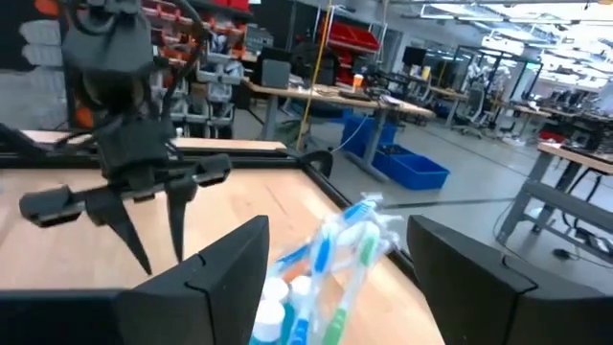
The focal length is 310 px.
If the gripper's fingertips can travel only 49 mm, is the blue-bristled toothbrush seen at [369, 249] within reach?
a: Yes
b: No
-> b: No
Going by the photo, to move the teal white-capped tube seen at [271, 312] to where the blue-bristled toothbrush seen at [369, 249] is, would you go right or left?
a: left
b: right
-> b: right
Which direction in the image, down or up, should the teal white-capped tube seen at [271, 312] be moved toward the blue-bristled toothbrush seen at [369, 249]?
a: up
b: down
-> a: up
